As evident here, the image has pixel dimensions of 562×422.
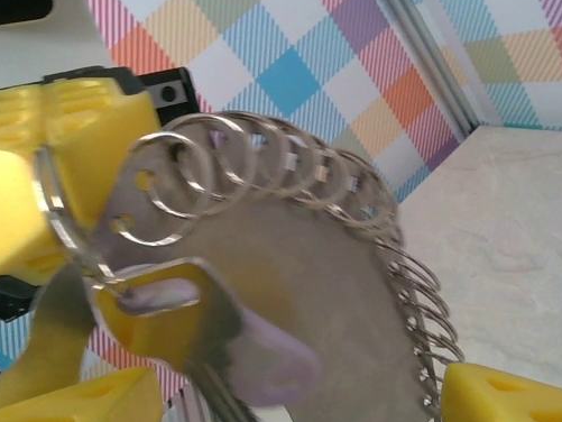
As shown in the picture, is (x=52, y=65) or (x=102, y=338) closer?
(x=52, y=65)

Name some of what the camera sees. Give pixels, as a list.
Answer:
- key [269,365]

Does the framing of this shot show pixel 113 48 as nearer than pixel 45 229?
No

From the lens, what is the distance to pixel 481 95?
0.813m

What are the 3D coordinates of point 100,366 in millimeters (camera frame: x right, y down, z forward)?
(-317, 274, 773)

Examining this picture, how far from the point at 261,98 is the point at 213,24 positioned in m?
0.139

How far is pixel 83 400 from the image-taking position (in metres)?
0.075

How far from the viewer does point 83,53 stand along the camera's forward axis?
0.160 metres

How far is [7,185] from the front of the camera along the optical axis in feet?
0.279

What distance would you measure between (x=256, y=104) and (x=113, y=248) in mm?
698

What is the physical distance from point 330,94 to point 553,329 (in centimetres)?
52.1

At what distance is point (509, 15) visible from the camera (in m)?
0.635

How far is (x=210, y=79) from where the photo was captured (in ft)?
2.389

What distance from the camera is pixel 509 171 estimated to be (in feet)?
2.274

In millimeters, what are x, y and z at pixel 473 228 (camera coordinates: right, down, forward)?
(288, 26, 649)

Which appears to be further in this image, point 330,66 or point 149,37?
point 330,66

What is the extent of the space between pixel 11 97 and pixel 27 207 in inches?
2.01

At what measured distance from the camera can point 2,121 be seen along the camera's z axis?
102mm
